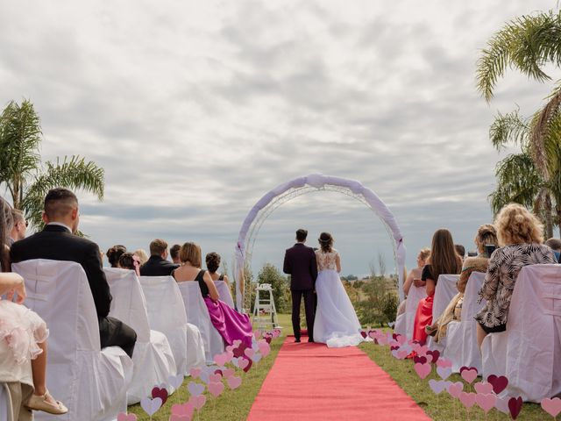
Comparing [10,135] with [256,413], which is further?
[10,135]

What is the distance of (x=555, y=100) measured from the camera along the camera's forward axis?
10.9 metres

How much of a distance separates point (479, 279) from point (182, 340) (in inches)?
120

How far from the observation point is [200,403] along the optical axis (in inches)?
147

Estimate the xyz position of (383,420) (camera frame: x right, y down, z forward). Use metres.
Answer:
(0.73, 1.49, 4.15)

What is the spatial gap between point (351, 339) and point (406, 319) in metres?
1.69

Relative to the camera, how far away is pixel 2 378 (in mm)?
2775

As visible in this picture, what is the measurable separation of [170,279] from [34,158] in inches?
373

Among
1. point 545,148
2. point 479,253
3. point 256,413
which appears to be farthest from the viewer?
point 545,148

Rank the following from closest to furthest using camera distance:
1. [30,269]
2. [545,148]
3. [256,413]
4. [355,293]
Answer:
[30,269] → [256,413] → [545,148] → [355,293]

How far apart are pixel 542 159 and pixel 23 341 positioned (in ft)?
33.7

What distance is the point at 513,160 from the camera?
18.5 m

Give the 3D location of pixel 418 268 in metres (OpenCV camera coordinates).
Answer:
(1.96, 0.83, 8.30)

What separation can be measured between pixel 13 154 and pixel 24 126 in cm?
72

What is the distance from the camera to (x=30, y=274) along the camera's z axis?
365 centimetres

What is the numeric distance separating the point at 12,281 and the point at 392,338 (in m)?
6.67

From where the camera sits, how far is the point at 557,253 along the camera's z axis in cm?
681

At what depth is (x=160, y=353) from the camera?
5.18 metres

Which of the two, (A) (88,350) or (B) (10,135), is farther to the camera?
(B) (10,135)

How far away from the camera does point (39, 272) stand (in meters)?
3.64

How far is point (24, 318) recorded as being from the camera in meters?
2.88

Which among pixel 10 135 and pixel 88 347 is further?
pixel 10 135

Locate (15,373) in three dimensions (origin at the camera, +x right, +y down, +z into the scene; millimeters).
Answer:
(-1290, 791, 2836)
